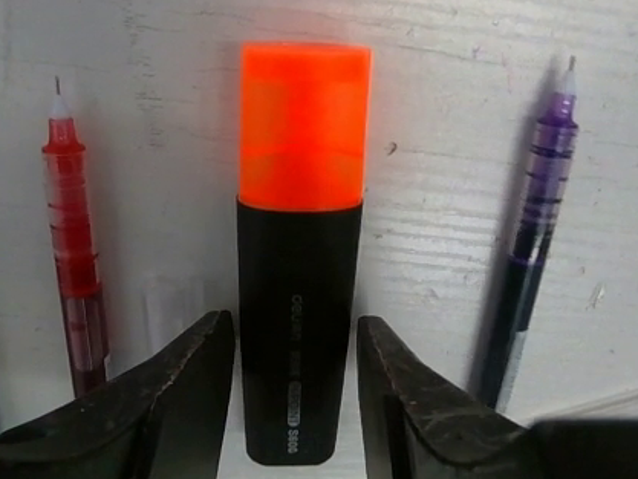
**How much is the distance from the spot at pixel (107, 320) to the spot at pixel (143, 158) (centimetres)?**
4.3cm

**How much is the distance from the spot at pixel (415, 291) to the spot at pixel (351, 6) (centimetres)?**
6.9cm

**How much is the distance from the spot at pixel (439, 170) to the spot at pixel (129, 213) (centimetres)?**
7.3cm

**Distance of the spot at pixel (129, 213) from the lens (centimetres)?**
14.0cm

